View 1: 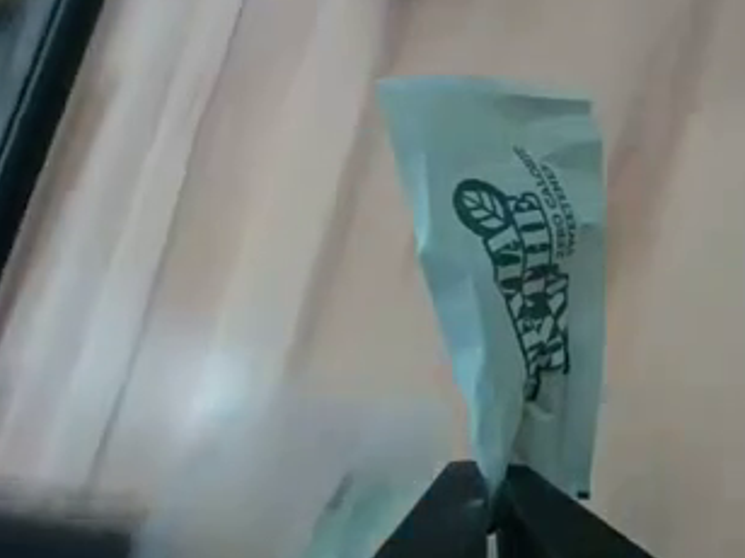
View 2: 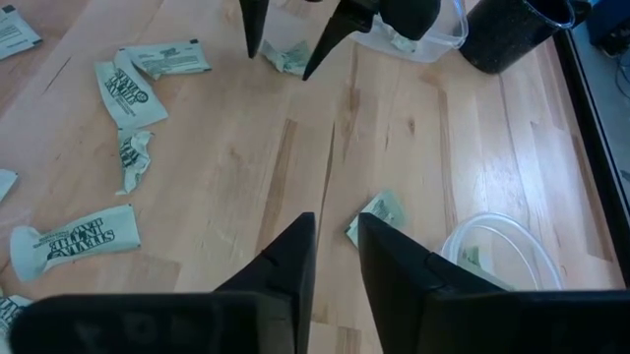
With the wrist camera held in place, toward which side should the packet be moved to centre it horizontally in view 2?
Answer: right
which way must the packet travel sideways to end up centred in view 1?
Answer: left
